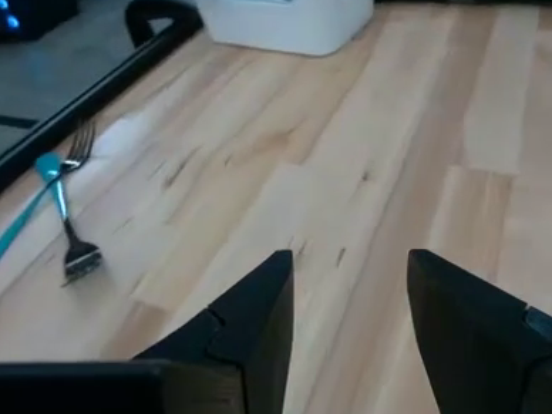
| forward end effector travel left to the silver fork at column 84, row 255 (m) | 0.19 |
| the silver fork at column 84, row 255 left/right of gripper | left |
